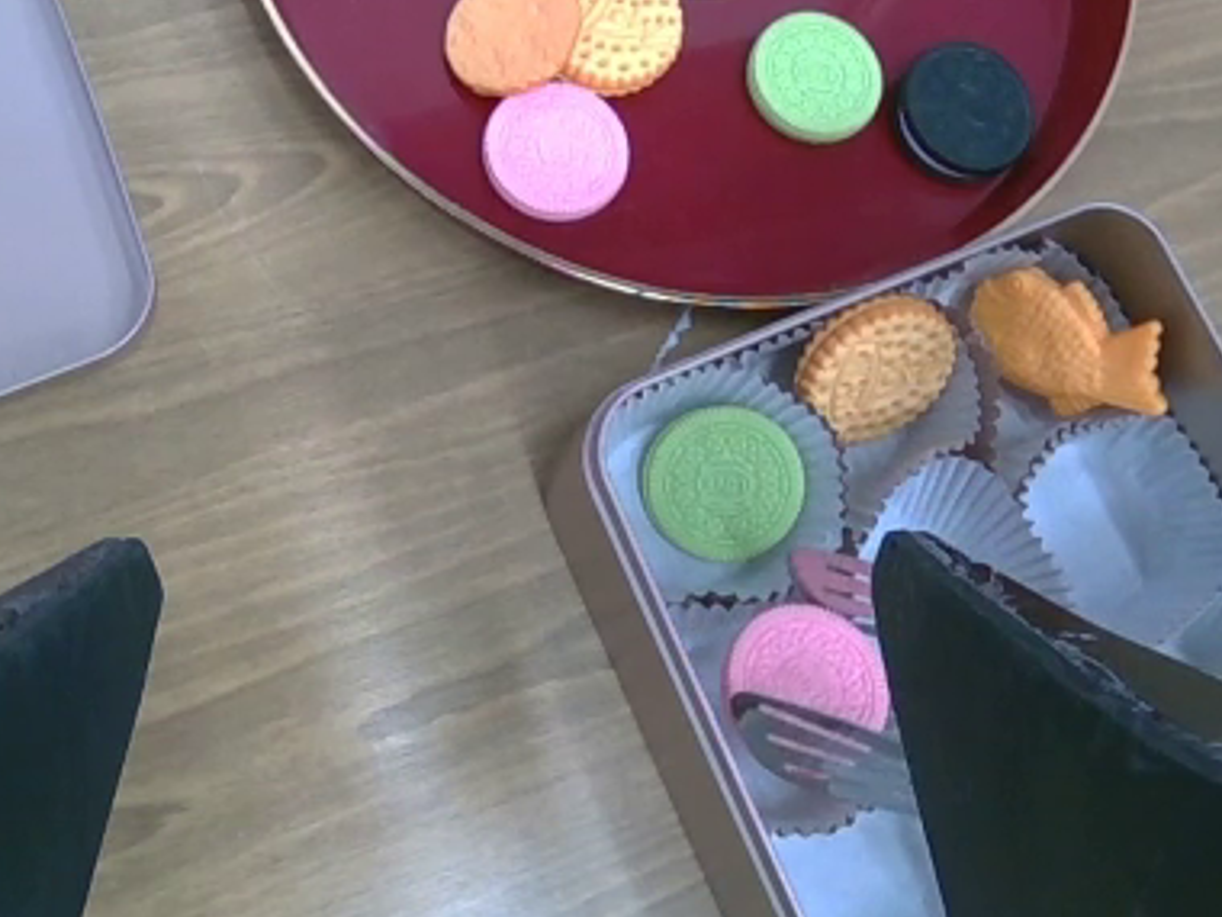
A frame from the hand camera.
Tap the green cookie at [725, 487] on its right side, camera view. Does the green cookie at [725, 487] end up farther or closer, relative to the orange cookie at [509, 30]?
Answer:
closer
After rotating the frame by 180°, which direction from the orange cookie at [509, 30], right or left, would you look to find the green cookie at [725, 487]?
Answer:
left
